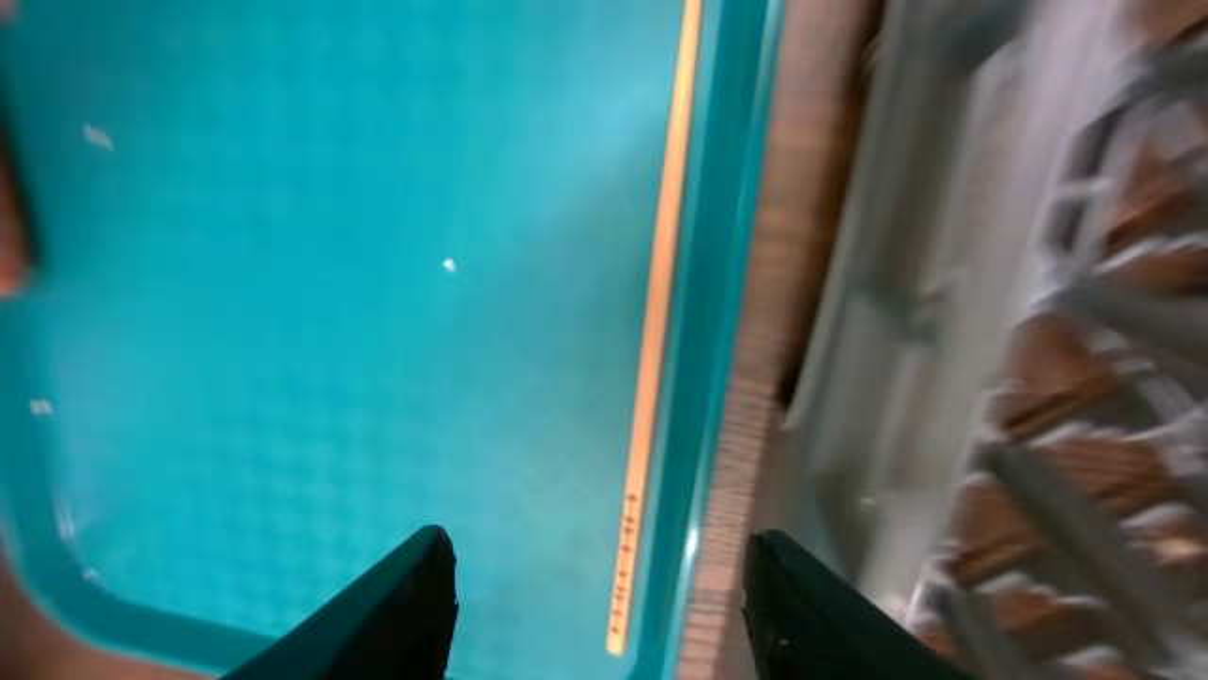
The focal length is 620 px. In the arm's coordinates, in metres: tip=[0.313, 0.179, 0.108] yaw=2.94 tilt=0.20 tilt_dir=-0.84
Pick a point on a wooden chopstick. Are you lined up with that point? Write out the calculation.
Wooden chopstick: at (657, 301)
Going straight down, the gripper lands at: (656, 336)
Offset right in the picture ~ 0.000 m
Offset up in the picture ~ 0.011 m
Picture right, in the arm's axes = (cos(yaw), sin(yaw)) = (cos(2.94), sin(2.94)) = (-0.980, 0.200)
Picture up, in the arm's axes = (-sin(yaw), cos(yaw)) = (-0.200, -0.980)
Move = offset right * picture right + offset up * picture up = 0.000 * (-0.980, 0.200) + 0.011 * (-0.200, -0.980) = (-0.002, -0.011) m
New position = tip + move = (0.313, 0.179) + (-0.002, -0.011) = (0.311, 0.168) m
Distance to move = sqrt((-0.002)**2 + (-0.011)**2) = 0.011 m
Lined up (within 0.02 m)? 0.011 < 0.02, so yes
